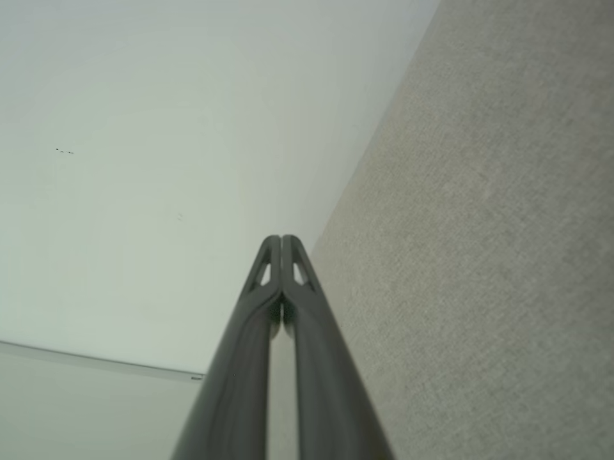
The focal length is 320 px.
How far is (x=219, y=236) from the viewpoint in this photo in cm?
72.9

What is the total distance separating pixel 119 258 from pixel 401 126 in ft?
2.36

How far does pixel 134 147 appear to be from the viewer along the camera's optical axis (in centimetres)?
59.1

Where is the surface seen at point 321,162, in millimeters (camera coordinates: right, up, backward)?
(28, 138, -640)

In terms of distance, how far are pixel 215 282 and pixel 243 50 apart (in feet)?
1.81

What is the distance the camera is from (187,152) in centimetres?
60.7

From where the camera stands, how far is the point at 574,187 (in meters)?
0.15

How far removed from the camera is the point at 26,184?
0.61 m

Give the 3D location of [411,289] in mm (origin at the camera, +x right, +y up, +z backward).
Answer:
(77, -44, -240)

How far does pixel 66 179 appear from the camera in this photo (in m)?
0.61

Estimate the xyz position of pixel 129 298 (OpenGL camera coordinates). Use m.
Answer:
(-0.488, -0.187, -0.820)

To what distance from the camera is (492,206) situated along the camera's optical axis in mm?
194

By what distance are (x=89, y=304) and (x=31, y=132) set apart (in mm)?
485

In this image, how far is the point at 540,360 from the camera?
0.15 m

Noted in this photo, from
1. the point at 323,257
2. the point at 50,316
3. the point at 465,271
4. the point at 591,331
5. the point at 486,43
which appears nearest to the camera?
the point at 591,331

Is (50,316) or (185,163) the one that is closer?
(185,163)

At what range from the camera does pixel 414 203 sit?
266 mm

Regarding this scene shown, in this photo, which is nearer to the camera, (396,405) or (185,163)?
(396,405)

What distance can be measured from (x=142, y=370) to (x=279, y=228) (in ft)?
2.34

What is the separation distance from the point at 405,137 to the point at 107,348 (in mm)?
1054

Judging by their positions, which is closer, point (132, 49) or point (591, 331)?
point (591, 331)

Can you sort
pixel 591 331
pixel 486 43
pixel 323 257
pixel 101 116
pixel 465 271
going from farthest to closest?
1. pixel 101 116
2. pixel 323 257
3. pixel 486 43
4. pixel 465 271
5. pixel 591 331

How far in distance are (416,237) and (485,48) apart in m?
0.15
